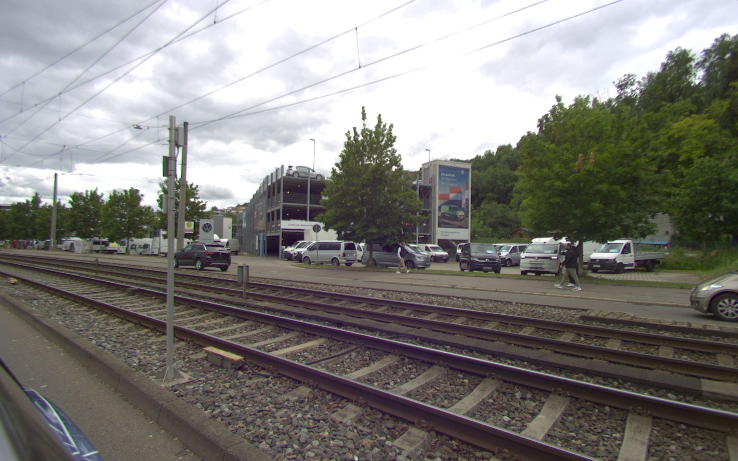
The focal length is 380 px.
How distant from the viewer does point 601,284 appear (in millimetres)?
15599

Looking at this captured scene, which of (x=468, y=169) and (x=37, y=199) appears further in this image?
(x=37, y=199)

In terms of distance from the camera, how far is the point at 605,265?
1042 inches

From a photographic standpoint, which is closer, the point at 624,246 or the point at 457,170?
the point at 624,246

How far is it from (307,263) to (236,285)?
17587 millimetres

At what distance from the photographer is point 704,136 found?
180 ft

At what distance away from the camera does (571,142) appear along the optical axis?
17.7m

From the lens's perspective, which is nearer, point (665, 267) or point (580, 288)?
point (580, 288)

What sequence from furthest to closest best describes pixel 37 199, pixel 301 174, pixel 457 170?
pixel 37 199, pixel 457 170, pixel 301 174

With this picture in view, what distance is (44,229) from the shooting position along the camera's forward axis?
192 feet

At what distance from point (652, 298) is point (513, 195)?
71514 mm

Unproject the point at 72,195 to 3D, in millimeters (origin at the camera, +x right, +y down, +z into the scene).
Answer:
(-39333, -4476, 51873)

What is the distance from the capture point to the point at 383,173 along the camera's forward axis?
73.1 ft

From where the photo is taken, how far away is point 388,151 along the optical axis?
25713 millimetres

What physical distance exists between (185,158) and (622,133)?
2972cm

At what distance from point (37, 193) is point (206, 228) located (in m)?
52.6

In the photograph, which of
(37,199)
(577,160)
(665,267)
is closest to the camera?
(577,160)

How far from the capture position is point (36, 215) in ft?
193

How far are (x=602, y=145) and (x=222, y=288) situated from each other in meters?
16.1

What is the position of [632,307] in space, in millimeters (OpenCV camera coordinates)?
(6991, 1981, 9938)

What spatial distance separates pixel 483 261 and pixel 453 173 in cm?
2412

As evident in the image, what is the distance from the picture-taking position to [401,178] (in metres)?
26.6

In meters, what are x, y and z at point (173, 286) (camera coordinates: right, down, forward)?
(-6.25, 1.83, 12.64)
